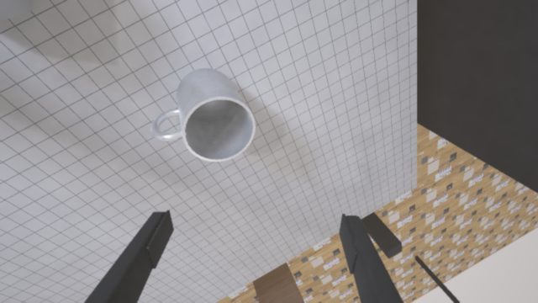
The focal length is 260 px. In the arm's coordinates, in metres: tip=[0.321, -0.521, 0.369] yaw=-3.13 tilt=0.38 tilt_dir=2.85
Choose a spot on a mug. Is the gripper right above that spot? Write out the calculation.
Mug: pixel (212, 120)
Spot straight below the gripper: (195, 68)
Offset right in the picture ≈ 0.013 m
Offset up in the picture ≈ -0.080 m
Picture right, in the arm's axes = (cos(yaw), sin(yaw)) = (cos(-3.13), sin(-3.13)) = (-1.000, -0.012)
Picture up, in the arm's axes = (-sin(yaw), cos(yaw)) = (0.012, -1.000)
Move = offset right * picture right + offset up * picture up = 0.013 * (-1.000, -0.012) + (-0.080) * (0.012, -1.000) = (-0.014, 0.080) m
New position = tip + move = (0.321, -0.521) + (-0.014, 0.080) = (0.307, -0.441) m
Length of the move = sqrt((-0.014)^2 + 0.080^2) = 0.081 m
Lined up (within 0.02 m)? 0.081 >= 0.02, so no
